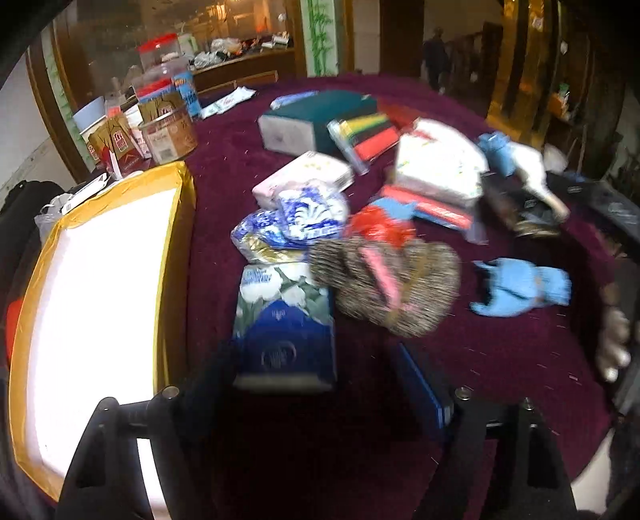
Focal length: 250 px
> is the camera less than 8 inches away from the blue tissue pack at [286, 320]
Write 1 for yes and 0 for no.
1
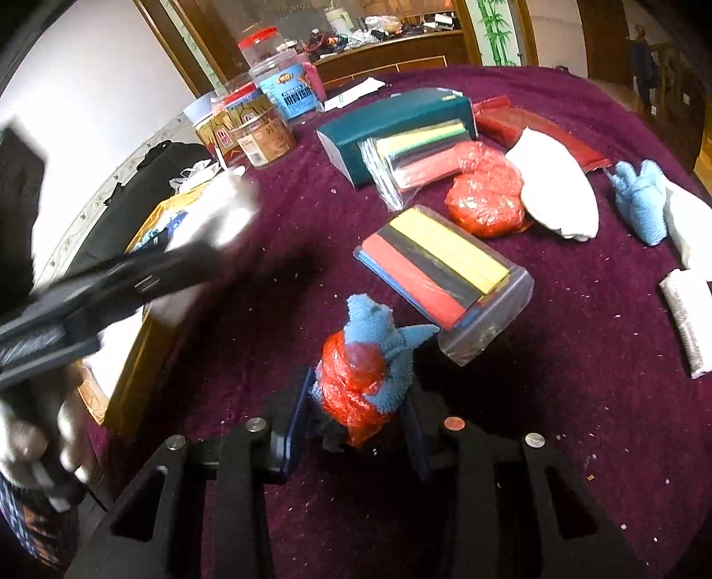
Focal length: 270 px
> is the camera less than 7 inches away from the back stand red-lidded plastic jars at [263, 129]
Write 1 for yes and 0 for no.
0
